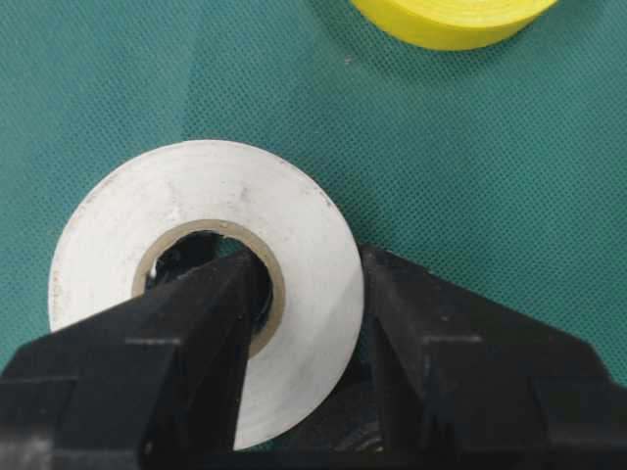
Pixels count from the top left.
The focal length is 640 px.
Q: Ranking the spot at [540, 47] and the spot at [224, 167] by distance from the camera, which comes out farther?
A: spot at [540, 47]
Q: From where this photo was taken, how far away is the white tape at pixel [168, 206] in centimetres? Digits only.
A: 15.5
Q: Camera-to-spot at [367, 216] range in centimetres? Digits only.
A: 17.9
Q: Depth check: which is nearer the camera, the spot at [184, 184] or the spot at [227, 386]?
A: spot at [227, 386]
